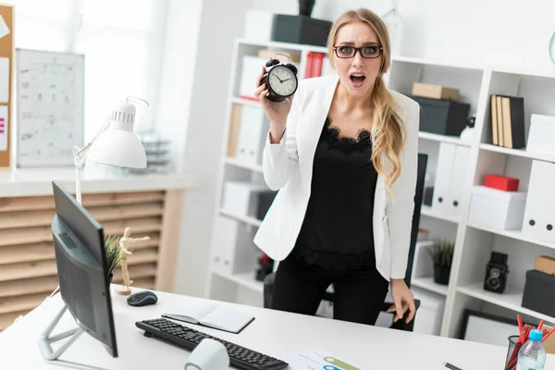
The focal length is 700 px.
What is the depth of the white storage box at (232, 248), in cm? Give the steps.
Opposite edges: (229, 216), (229, 274)
True size: about 32.4 cm
Size in pixels = 274 - 216 = 58 px
Depth = focal length * true size / size in pixels = 700 * 32.4 / 58 = 391.0 cm
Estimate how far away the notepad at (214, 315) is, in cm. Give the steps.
Opposite edges: (162, 315), (254, 318)
True size: about 26.8 cm
Size in pixels = sqrt((254 - 162)^2 + (318 - 315)^2) = 92 px
Depth = focal length * true size / size in pixels = 700 * 26.8 / 92 = 203.9 cm
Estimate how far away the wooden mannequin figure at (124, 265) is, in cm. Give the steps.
Opposite edges: (139, 237), (119, 294)
True size: about 18.8 cm
Size in pixels = sqrt((139 - 119)^2 + (294 - 237)^2) = 60 px
Depth = focal length * true size / size in pixels = 700 * 18.8 / 60 = 219.3 cm
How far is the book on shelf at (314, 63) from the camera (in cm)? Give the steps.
Opposite edges: (316, 52), (312, 77)
True size: about 13.0 cm
Size in pixels = sqrt((316 - 312)^2 + (77 - 52)^2) = 25 px
Depth = focal length * true size / size in pixels = 700 * 13.0 / 25 = 364.0 cm
